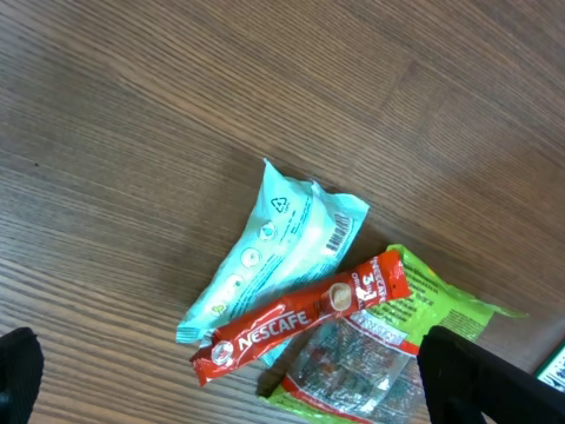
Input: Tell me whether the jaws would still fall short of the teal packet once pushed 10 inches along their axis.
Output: Nope.
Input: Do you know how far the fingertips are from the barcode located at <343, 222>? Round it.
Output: That's about 6 inches.
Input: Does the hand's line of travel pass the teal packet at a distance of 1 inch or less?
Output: Nope.
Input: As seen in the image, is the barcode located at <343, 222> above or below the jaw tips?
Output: The barcode located at <343, 222> appears above the jaw tips in the image.
